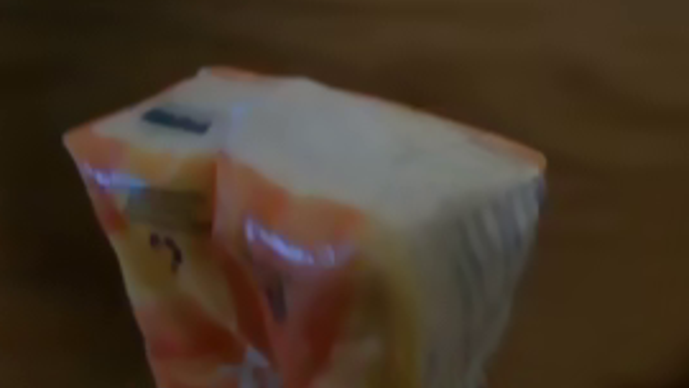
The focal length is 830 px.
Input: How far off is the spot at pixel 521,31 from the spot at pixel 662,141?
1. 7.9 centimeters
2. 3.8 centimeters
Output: 1. 7.9 centimeters
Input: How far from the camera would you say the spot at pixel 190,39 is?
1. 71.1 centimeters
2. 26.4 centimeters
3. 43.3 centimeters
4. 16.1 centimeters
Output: 2. 26.4 centimeters
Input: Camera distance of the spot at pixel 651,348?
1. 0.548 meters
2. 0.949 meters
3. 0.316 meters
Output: 3. 0.316 meters
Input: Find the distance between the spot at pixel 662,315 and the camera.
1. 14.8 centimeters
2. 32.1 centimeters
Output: 2. 32.1 centimeters
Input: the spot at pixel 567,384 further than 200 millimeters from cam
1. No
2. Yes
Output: 2. Yes
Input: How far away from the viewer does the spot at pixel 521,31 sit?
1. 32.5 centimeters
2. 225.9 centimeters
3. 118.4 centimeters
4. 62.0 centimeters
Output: 1. 32.5 centimeters
